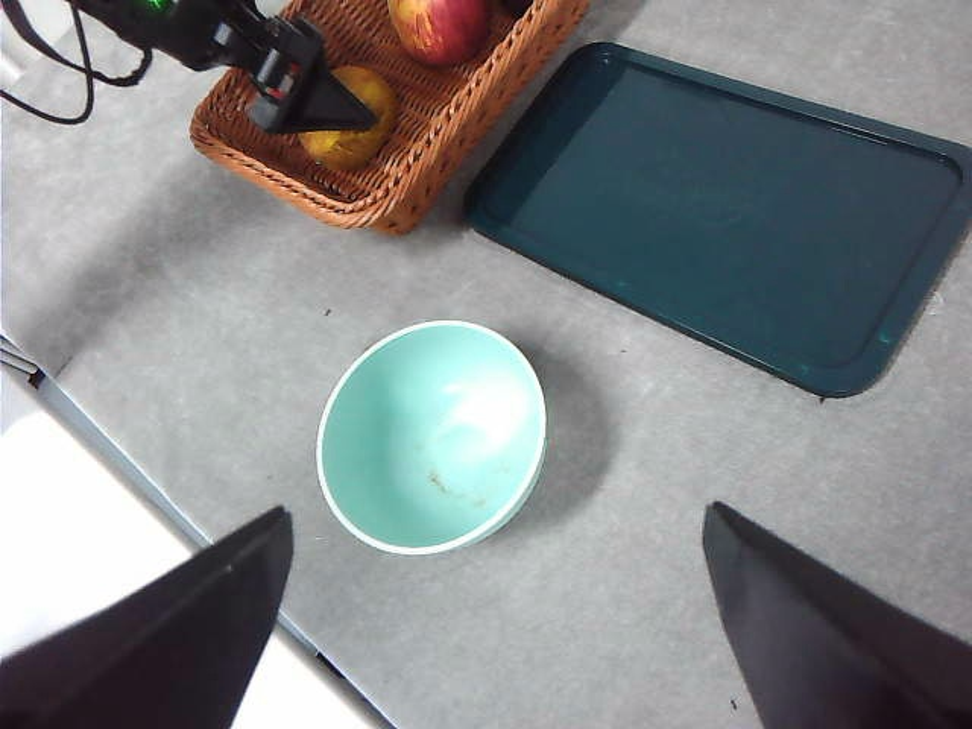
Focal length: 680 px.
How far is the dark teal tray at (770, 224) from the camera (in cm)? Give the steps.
Real size ~ 26.5 cm
Edge pixels: (533, 105), (929, 288)
Size in pixels = sqrt((929 - 533)**2 + (288 - 105)**2) = 436 px
Distance from the camera = focal length * real size / size in pixels = 680 * 26.5 / 436 = 41.3 cm
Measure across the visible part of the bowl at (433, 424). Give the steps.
Real size ~ 11.9 cm
Edge pixels: (432, 322), (432, 552)
Size in pixels = 552 - 322 = 230 px
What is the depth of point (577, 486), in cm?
36.1
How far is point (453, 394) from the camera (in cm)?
39.7
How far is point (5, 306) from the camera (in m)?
0.54
